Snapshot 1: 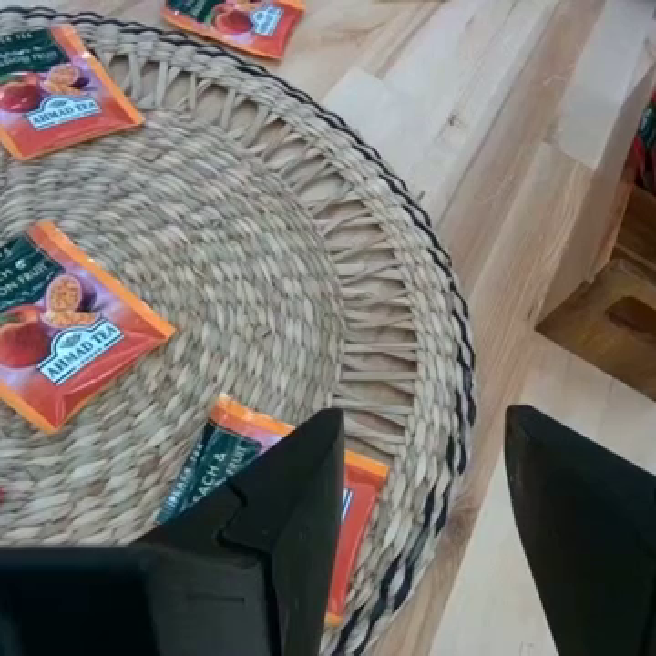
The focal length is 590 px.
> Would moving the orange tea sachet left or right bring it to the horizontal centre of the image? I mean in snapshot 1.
right
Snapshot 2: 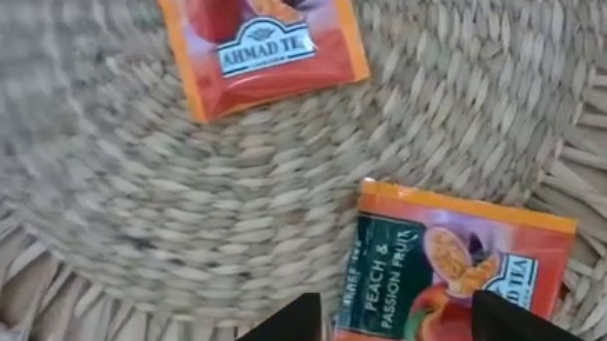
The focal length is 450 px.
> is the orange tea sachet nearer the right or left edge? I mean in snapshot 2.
right
